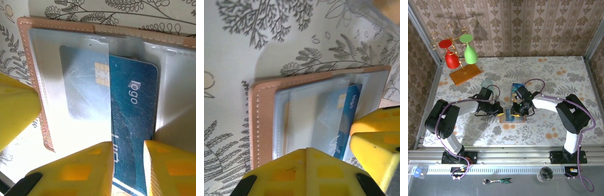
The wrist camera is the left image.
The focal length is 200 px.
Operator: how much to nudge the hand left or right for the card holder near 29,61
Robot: Left 6.4 cm
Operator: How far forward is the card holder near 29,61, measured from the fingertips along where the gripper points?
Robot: Approximately 5.1 cm
